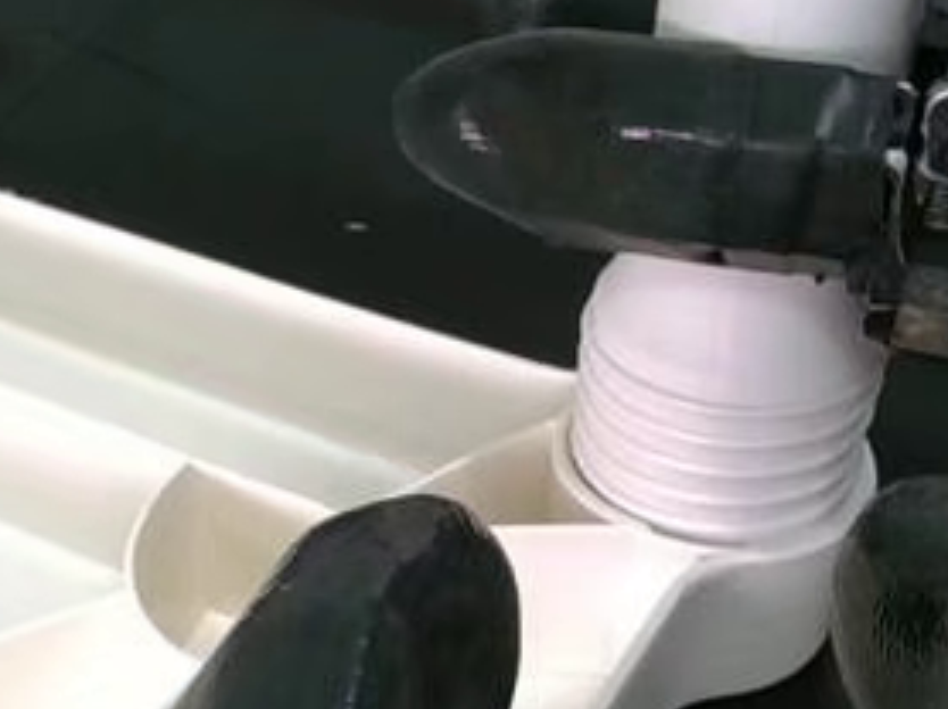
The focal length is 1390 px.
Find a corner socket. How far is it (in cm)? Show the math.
Location: (721, 441)
Edges: (579, 388), (866, 424)
Apparent size = sqrt((866 - 579)**2 + (424 - 388)**2) = 289 px
True size ~ 4.6 cm
Depth = focal length * true size / apparent size = 1390 * 4.6 / 289 = 22.1 cm
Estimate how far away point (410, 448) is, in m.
0.257
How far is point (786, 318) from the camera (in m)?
0.203
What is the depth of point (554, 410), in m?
0.243
